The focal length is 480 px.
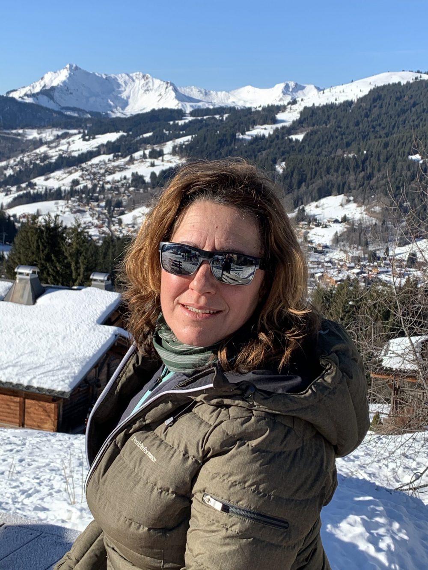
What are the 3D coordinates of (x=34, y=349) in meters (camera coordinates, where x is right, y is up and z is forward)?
(-4.77, -1.71, 12.59)

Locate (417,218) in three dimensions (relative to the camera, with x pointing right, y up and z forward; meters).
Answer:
(3.31, 1.09, 7.73)

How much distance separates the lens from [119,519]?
1.31 metres

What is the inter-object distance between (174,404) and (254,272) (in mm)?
462

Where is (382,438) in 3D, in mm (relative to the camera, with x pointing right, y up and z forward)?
(3699, -3375, 10414)

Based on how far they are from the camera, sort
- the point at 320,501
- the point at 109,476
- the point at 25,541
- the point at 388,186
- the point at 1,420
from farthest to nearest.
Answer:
the point at 1,420 → the point at 388,186 → the point at 25,541 → the point at 109,476 → the point at 320,501

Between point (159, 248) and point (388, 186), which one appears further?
point (388, 186)

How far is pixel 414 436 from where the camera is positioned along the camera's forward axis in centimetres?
822

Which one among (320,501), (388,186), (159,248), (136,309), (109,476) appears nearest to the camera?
(320,501)

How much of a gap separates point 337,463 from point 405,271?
346cm

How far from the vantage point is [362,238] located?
10711 millimetres

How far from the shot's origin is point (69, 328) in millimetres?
13742

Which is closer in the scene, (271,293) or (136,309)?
(271,293)

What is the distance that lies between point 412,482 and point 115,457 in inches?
279

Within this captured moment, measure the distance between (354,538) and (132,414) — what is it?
3.98 meters

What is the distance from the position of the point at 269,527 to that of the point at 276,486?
0.30ft

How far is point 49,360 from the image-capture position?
12.1 m

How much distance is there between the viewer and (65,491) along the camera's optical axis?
19.3ft

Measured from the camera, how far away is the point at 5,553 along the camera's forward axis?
2736 mm

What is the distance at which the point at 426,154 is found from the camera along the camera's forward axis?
7.68 meters

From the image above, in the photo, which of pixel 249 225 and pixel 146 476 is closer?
pixel 146 476

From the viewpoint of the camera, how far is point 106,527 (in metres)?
1.36

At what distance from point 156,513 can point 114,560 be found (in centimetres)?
33
